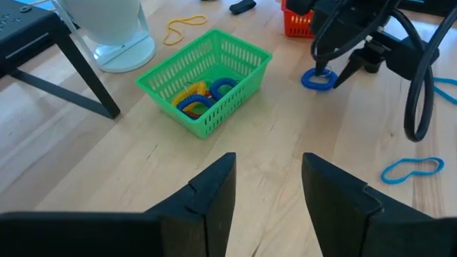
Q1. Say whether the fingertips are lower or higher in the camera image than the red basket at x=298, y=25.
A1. lower

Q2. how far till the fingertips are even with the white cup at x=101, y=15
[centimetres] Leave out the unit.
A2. 26

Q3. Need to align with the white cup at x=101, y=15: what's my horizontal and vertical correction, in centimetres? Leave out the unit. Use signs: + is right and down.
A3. (-20, -8)

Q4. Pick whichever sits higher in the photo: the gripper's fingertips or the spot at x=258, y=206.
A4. the gripper's fingertips

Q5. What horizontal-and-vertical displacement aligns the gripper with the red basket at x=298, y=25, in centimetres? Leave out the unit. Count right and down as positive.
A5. (8, -6)

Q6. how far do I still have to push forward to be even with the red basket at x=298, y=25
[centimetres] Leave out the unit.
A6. 38

